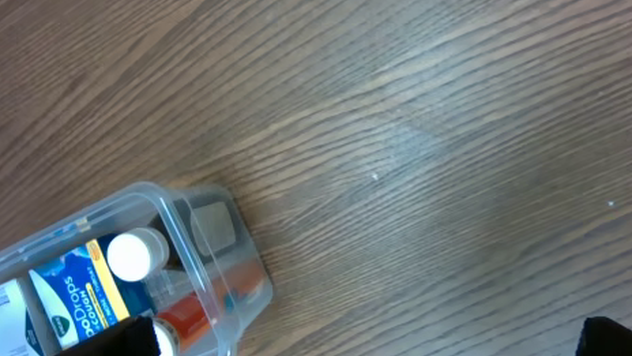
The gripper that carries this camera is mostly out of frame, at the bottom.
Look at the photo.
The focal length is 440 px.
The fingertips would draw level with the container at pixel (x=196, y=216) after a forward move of 195 mm.
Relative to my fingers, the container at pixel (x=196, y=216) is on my left.
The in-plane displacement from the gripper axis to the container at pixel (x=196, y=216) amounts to 115 mm left and 79 mm down.
